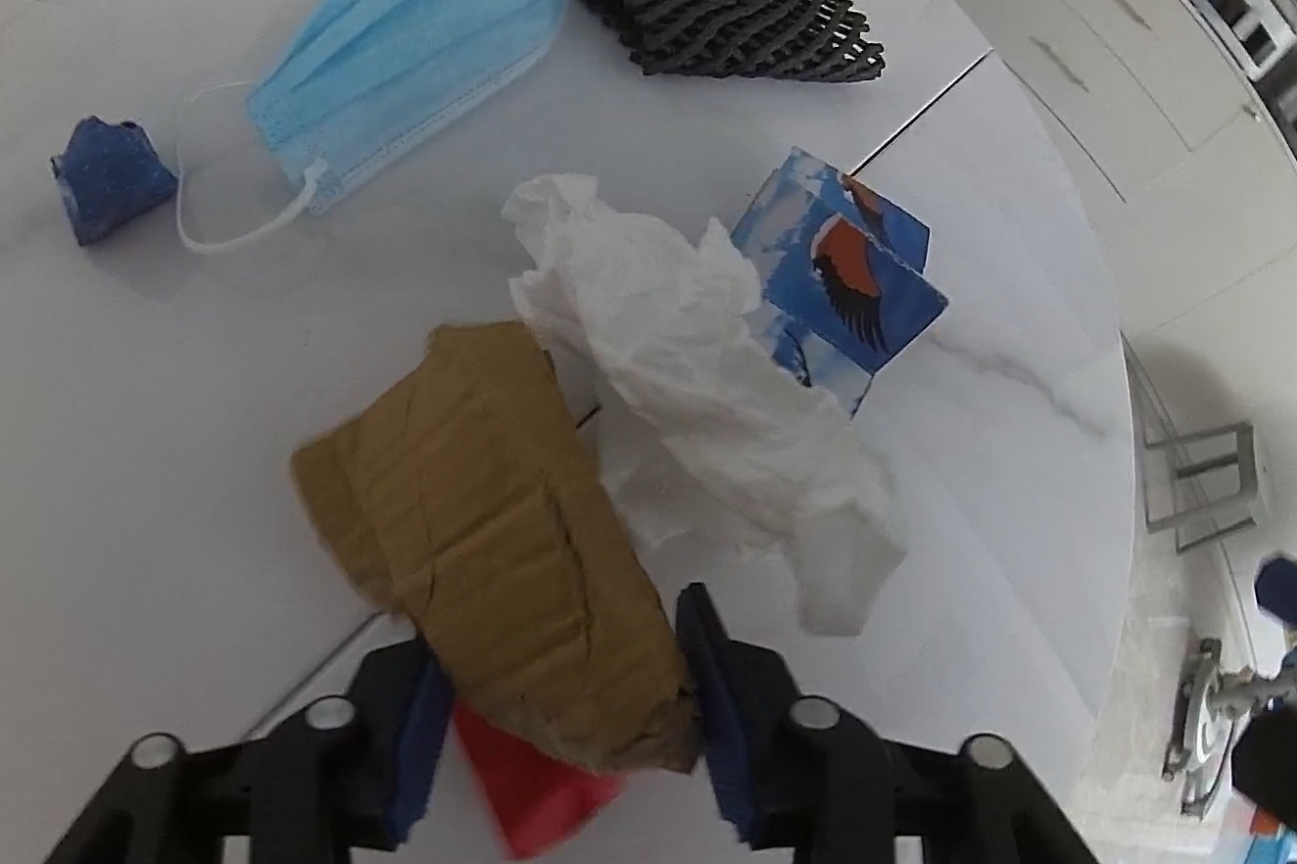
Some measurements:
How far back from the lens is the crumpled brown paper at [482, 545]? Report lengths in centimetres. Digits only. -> 8.5
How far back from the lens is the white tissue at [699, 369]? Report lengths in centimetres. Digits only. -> 8.9
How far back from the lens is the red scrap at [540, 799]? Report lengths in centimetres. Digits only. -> 10.5
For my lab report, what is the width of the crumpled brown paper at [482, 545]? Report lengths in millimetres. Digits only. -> 35
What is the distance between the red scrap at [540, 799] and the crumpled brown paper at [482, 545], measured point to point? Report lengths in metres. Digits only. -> 0.059
